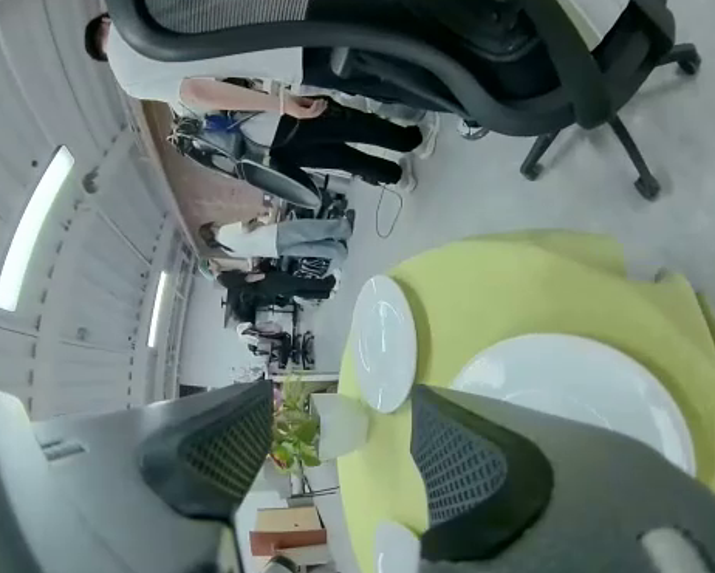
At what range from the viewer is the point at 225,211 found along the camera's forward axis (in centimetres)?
333.5

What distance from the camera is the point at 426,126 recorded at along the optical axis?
1197 millimetres

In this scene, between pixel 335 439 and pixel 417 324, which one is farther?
pixel 335 439

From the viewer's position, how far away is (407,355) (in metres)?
0.20

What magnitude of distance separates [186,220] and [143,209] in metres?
0.93

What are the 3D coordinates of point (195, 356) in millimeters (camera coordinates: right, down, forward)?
(-3390, 1542, 4218)

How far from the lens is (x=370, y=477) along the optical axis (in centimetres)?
25.6

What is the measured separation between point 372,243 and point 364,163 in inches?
29.38

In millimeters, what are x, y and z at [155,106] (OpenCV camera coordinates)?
(-2081, -1867, 1516)

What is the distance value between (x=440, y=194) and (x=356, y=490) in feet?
4.03

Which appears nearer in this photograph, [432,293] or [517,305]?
[517,305]

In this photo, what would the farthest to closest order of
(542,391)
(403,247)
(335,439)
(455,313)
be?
(403,247) → (335,439) → (455,313) → (542,391)

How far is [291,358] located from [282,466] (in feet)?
11.97

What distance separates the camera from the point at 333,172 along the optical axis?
7.170ft

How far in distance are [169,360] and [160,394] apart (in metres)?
0.85

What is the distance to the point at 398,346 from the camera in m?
0.21

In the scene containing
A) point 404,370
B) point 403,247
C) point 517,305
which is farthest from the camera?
point 403,247

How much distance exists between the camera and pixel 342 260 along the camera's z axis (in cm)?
250.8

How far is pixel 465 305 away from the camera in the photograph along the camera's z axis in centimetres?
15.6

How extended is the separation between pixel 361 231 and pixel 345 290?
63.0 centimetres

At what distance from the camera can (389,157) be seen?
1598 mm

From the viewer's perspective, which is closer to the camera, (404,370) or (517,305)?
(517,305)

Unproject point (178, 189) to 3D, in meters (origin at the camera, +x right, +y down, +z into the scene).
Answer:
(-2.646, -1.422, 2.742)
